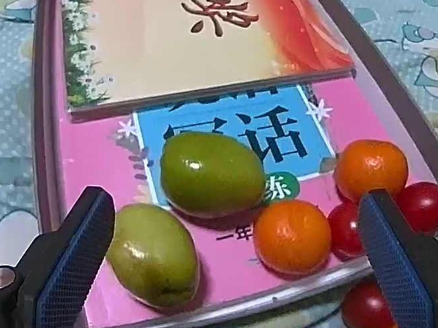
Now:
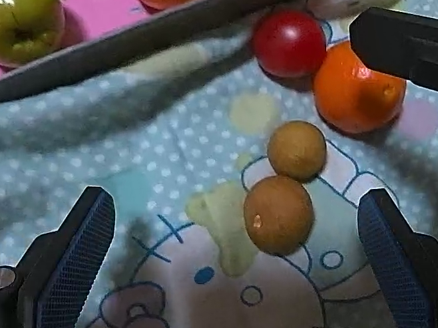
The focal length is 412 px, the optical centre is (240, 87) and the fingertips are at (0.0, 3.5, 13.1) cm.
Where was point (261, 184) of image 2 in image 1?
out of view
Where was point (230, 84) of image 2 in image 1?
out of view
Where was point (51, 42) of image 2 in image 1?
[189, 296]
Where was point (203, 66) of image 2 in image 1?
[305, 326]
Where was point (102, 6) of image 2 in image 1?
[224, 252]
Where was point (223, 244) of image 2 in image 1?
out of view
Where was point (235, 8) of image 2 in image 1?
[338, 283]
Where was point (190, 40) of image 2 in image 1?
[299, 306]
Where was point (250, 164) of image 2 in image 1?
out of view
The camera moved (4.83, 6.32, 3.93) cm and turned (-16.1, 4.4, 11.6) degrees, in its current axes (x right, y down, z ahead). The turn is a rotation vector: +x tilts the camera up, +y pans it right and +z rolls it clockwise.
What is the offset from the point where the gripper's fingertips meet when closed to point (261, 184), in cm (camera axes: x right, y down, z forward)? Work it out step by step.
Match in image 1: out of view, so can't triangulate
Estimated depth ~ 14.4 cm
Right of the camera = (x - centre x) * depth / focal length = (261 - 240) * 14.4 / 412 = 0.7 cm
Down from the camera = (y - centre y) * depth / focal length = (184 - 87) * 14.4 / 412 = 3.4 cm
Offset = (right, down, depth) - fingertips = (0.7, 3.4, 14.4) - (0.0, 3.5, 13.1) = (0.7, -0.1, 1.3) cm
Would closing now pinch that exact spot? maybe
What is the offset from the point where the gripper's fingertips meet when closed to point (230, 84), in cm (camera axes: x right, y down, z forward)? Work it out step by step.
Match in image 1: out of view, so can't triangulate
Estimated depth ~ 17.1 cm
Right of the camera = (x - centre x) * depth / focal length = (230 - 240) * 17.1 / 412 = -0.4 cm
Down from the camera = (y - centre y) * depth / focal length = (84 - 87) * 17.1 / 412 = -0.1 cm
Offset = (right, down, depth) - fingertips = (-0.4, -0.1, 17.1) - (0.0, 3.5, 13.1) = (-0.4, -3.6, 4.0) cm
Would closing now pinch that exact spot? no
